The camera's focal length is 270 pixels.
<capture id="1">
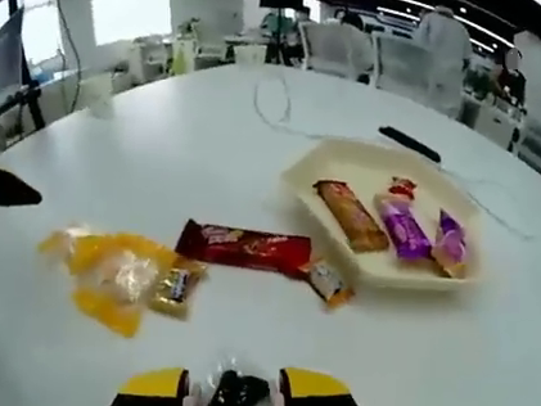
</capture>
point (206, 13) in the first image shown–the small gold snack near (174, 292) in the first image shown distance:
5848 mm.
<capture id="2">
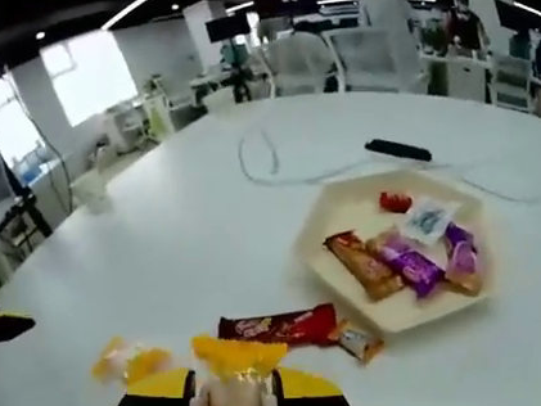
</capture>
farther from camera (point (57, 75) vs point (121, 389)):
Point (57, 75).
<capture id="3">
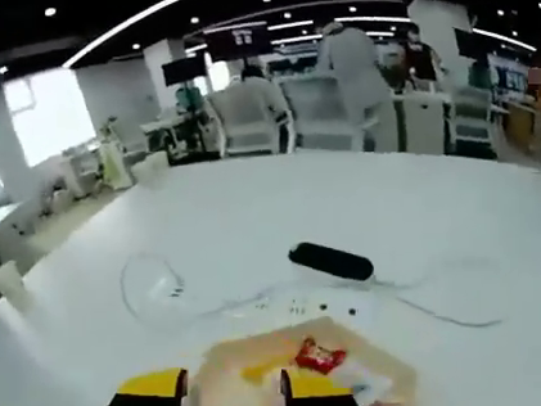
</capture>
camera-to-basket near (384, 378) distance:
184 mm.
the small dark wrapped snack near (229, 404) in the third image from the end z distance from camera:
107 mm.
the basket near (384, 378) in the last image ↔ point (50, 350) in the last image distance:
428 mm.
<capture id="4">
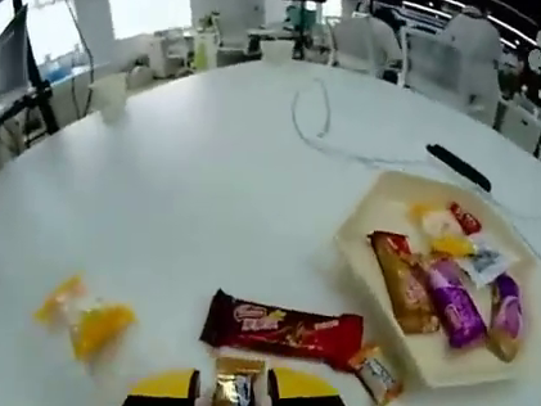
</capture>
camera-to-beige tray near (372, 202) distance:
222 mm.
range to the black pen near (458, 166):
319 mm.
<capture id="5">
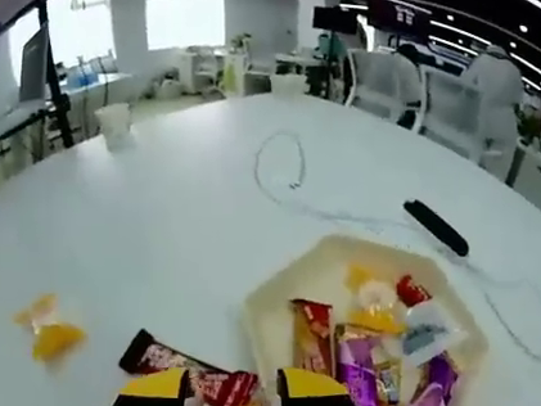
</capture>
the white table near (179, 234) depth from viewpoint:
283 mm.
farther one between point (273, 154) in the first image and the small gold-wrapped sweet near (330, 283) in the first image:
Point (273, 154) in the first image.
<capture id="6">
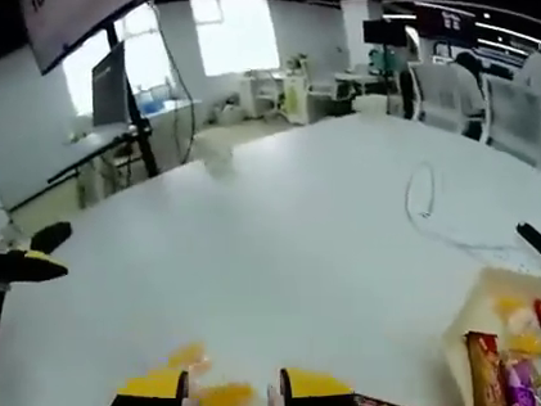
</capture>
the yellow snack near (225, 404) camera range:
141 mm.
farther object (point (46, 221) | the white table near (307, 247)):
Point (46, 221).
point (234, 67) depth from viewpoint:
4470 mm.
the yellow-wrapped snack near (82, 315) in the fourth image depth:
128 mm.
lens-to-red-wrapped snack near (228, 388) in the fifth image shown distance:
146 mm.
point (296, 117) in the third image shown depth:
1655 mm.
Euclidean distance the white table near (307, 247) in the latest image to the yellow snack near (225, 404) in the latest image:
197 mm.
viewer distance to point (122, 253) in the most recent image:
331 mm.
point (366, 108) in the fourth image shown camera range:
493 mm.
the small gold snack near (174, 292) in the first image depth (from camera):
158 mm.
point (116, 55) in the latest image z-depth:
562 mm.
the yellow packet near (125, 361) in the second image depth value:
174 mm.
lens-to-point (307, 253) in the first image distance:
194 mm.
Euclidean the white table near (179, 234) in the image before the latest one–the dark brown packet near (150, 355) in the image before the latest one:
147 mm.
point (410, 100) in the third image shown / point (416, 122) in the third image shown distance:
202 mm.
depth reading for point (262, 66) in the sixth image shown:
4708 mm.
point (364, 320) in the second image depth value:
187 mm.
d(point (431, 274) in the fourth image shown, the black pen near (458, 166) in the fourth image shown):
237 mm.
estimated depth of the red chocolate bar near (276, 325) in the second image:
196 mm.
